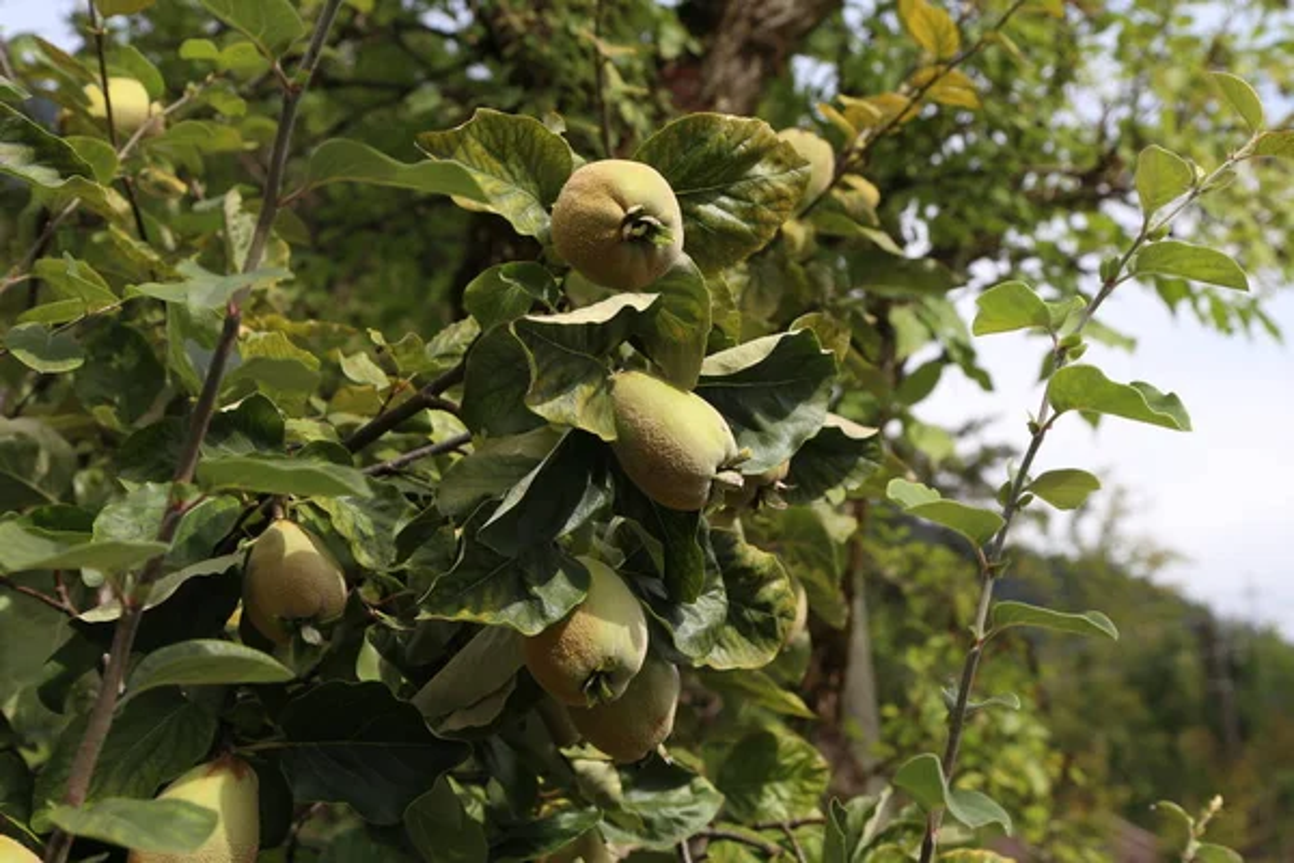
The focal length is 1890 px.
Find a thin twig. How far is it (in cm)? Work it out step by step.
Position in the image: (406, 408)
Opposite edges: (346, 447), (464, 372)
Size in pixels = √((464 − 346)² + (447 − 372)²) = 140 px
Real size ≈ 7.6 cm
Distance from the camera = focal length × real size / size in pixels = 1890 × 7.6 / 140 = 102.6 cm
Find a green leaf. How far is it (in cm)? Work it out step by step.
Position in the image: (361, 749)
Opposite edges: (283, 730), (445, 771)
Size in pixels = √((445 − 283)² + (771 − 730)²) = 167 px
Real size ≈ 8.3 cm
Distance from the camera = focal length × real size / size in pixels = 1890 × 8.3 / 167 = 93.9 cm
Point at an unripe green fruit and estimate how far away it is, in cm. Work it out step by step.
Position in the image: (592, 644)
Opposite edges: (557, 700), (626, 585)
Size in pixels = √((626 − 557)² + (700 − 585)²) = 134 px
Real size ≈ 6.4 cm
Distance from the camera = focal length × real size / size in pixels = 1890 × 6.4 / 134 = 90.3 cm
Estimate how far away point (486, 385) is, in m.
0.930
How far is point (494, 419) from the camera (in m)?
0.934
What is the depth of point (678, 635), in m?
0.956
